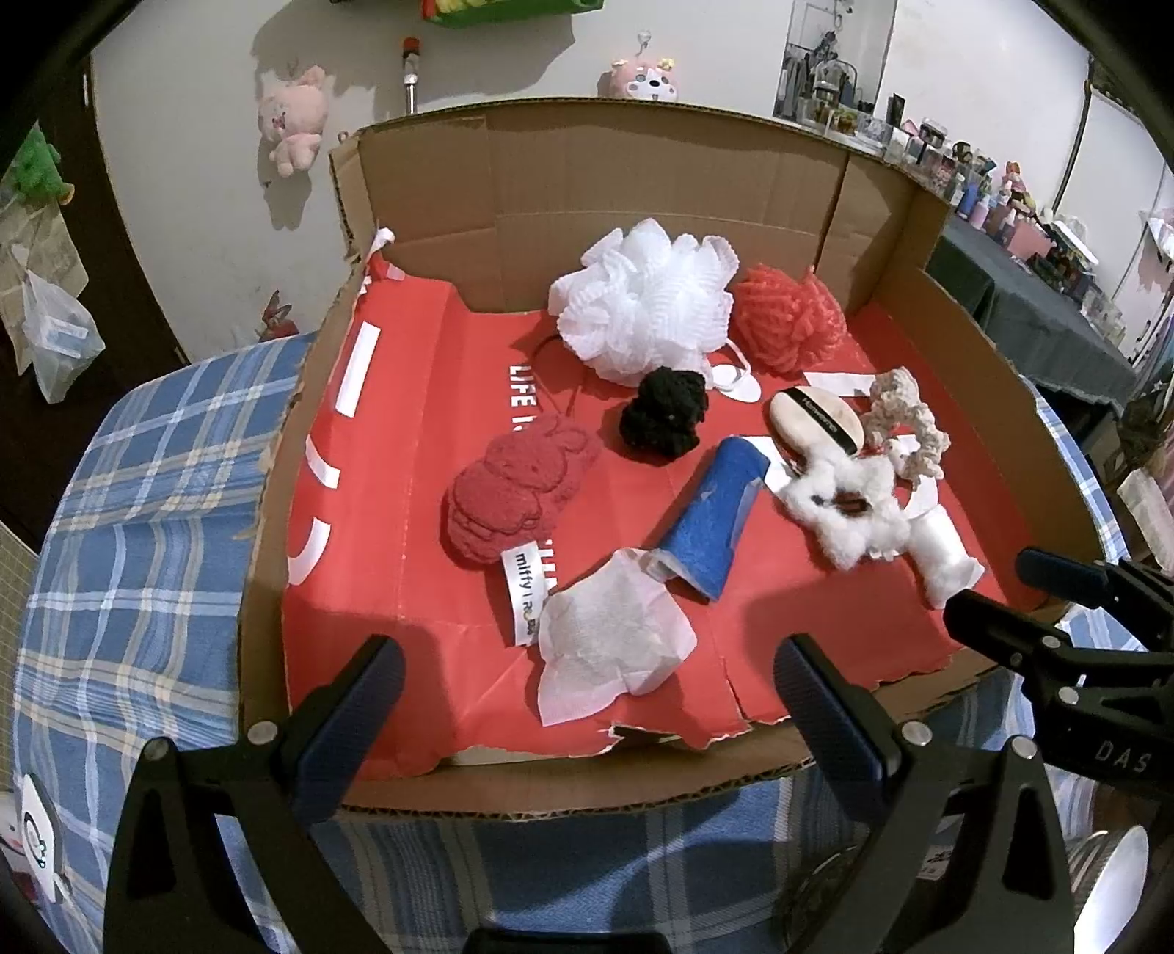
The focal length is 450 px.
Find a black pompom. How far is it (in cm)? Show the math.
Position in the image: (664, 415)
Edges: (629, 402), (702, 421)
Span in the image = √((702 − 629)² + (421 − 402)²) = 75 px
Physical span ≈ 3.2 cm
Depth = focal length × physical span / span in the image = 450 × 3.2 / 75 = 19.2 cm
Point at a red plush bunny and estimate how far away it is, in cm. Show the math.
Position in the image: (513, 496)
Edges: (473, 461), (560, 515)
Span in the image = √((560 − 473)² + (515 − 461)²) = 102 px
Physical span ≈ 3.9 cm
Depth = focal length × physical span / span in the image = 450 × 3.9 / 102 = 17.2 cm
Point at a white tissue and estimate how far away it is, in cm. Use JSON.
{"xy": [605, 646], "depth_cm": 14.4}
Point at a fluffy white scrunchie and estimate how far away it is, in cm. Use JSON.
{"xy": [844, 507], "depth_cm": 18.9}
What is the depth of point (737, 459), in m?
0.187
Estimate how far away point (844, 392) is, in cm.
25.0
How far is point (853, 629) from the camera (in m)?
0.163
